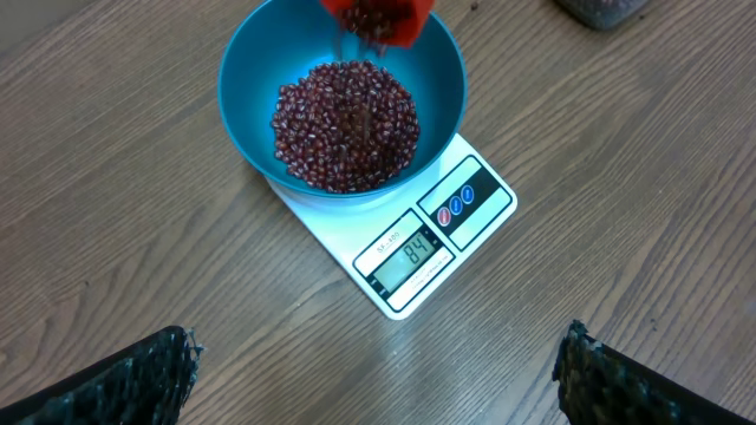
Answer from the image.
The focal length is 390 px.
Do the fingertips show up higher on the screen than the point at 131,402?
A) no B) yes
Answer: B
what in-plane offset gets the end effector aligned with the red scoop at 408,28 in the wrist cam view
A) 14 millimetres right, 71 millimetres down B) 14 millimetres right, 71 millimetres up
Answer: B
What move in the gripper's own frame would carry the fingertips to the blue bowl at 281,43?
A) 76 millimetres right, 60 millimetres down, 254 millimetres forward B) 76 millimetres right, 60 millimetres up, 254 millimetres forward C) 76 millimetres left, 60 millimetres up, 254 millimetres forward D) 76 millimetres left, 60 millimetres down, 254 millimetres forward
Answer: C
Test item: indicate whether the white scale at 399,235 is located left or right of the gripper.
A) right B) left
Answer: A
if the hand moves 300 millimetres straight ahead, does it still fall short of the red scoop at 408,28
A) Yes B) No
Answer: B
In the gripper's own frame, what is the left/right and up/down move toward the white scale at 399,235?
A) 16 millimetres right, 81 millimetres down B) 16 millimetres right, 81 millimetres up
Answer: A
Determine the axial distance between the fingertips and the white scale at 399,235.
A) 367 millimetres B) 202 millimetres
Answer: B
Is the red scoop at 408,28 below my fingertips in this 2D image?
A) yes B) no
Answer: B
